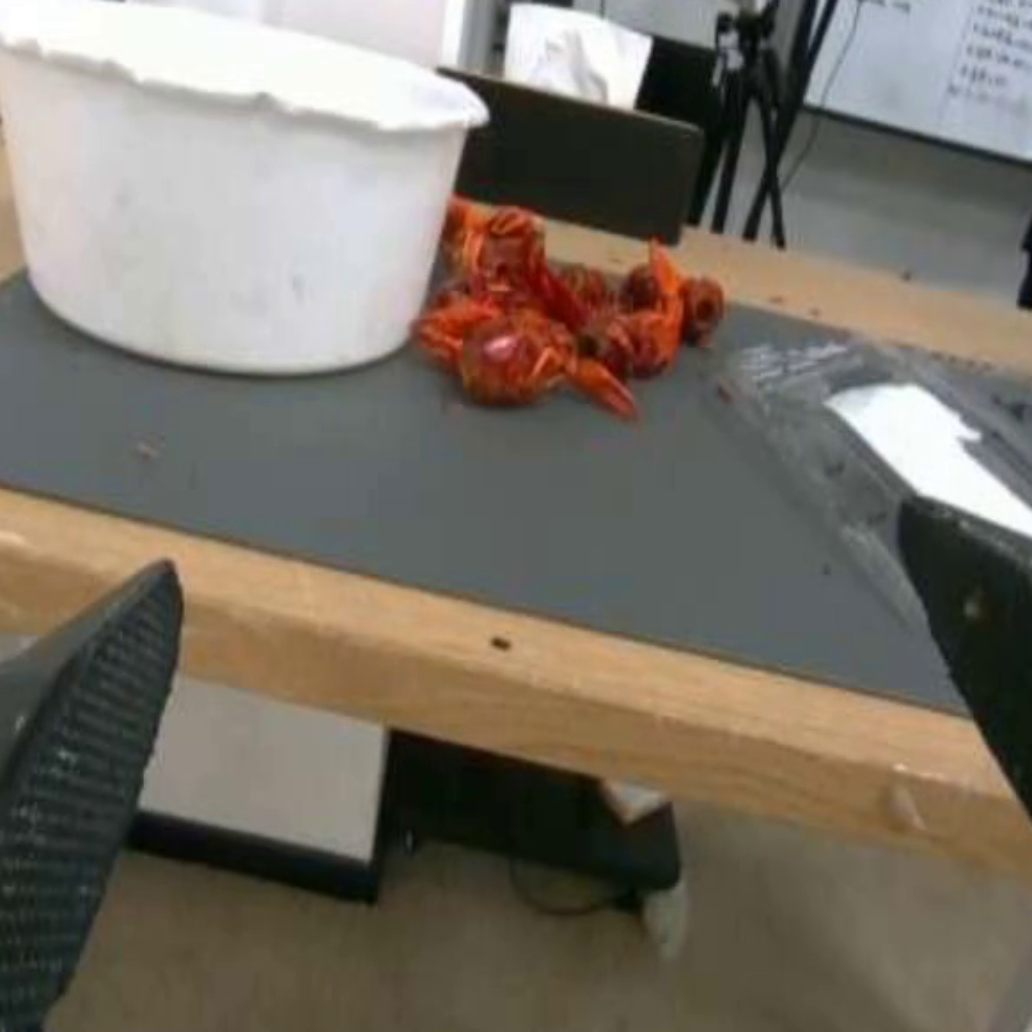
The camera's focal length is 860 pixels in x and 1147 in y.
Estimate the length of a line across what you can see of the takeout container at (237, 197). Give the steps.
Actual size ≈ 18.2 cm
Edges: (8, 148), (437, 241)
Apparent size = sqrt((437 - 8)^2 + (241 - 148)^2) = 439 px
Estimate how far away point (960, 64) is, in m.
2.56
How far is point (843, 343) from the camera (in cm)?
58.8
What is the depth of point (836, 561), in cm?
32.7
